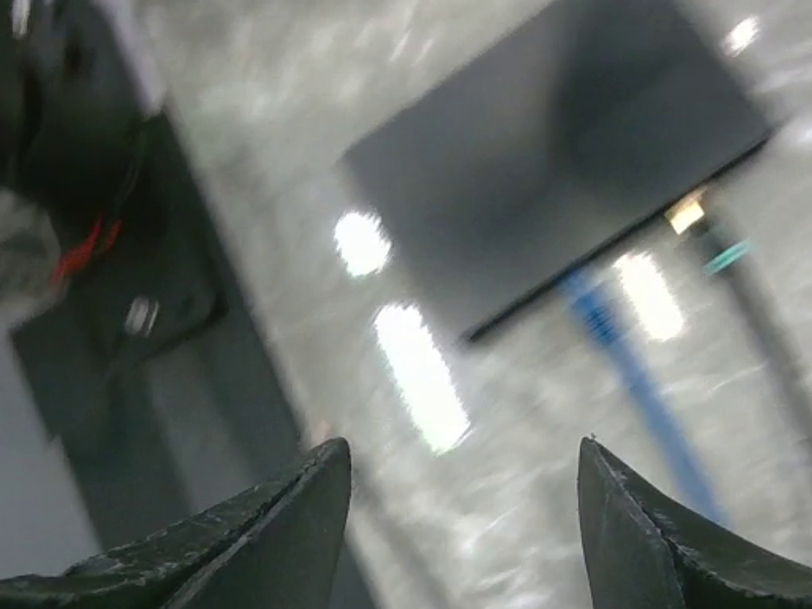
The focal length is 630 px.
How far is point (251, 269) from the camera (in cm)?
30.7
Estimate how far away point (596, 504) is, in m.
0.121
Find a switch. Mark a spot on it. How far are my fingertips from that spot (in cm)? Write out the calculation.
Where the fingertips would meet: pixel (460, 456), depth ~ 14.9 cm
Switch: pixel (558, 151), depth ~ 26.0 cm
Forward = object depth - fingertip depth = 26.0 - 14.9 = 11.1 cm
Right of the fingertips ~ 3.7 cm
Down from the fingertips ~ -11.3 cm
Straight-line distance = sqrt(forward**2 + right**2 + down**2) = sqrt(11.1**2 + 3.7**2 + (-11.3)**2) = 16.3 cm
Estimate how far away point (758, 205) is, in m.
0.268
